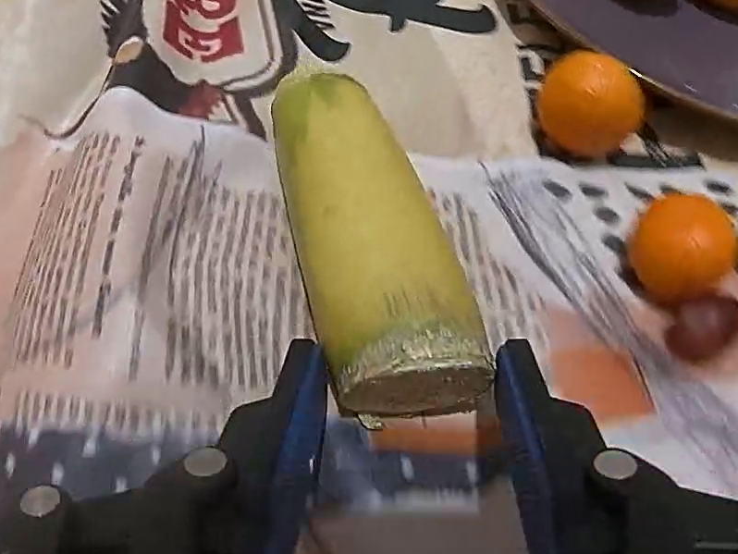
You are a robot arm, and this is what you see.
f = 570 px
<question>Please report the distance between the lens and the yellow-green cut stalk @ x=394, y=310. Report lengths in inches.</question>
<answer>~4.4 in.</answer>
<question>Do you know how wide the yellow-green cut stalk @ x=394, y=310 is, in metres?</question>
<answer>~0.035 m.</answer>
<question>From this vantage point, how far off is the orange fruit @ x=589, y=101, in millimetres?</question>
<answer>~177 mm.</answer>
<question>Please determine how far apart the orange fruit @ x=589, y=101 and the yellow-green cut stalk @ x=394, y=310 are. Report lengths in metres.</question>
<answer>~0.105 m.</answer>
